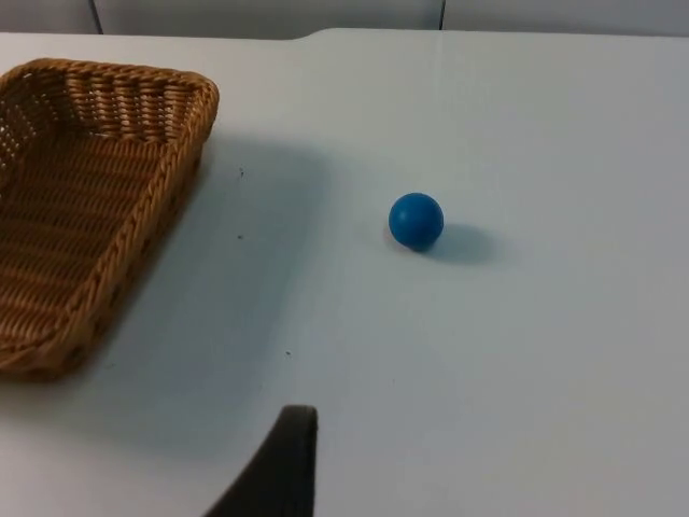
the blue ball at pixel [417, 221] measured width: 4.0 cm.
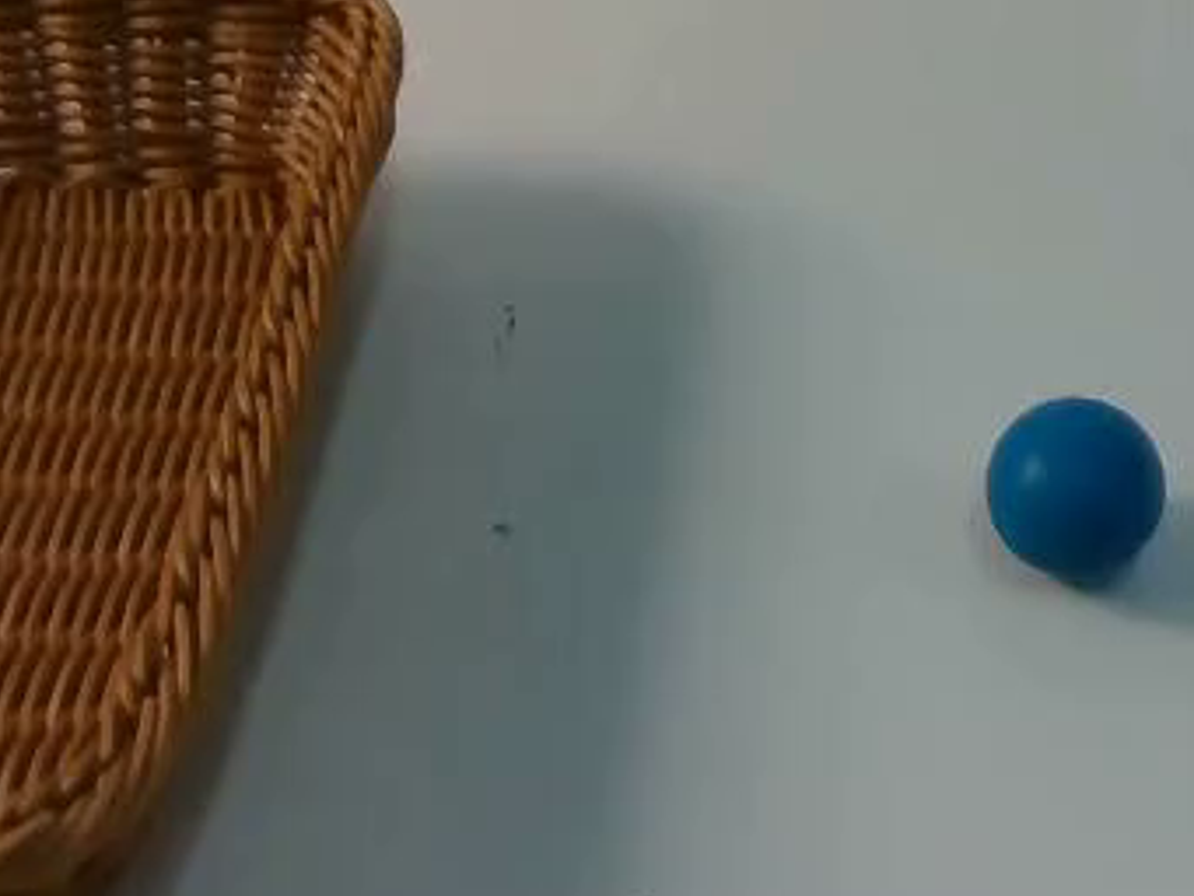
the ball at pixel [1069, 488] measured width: 4.3 cm.
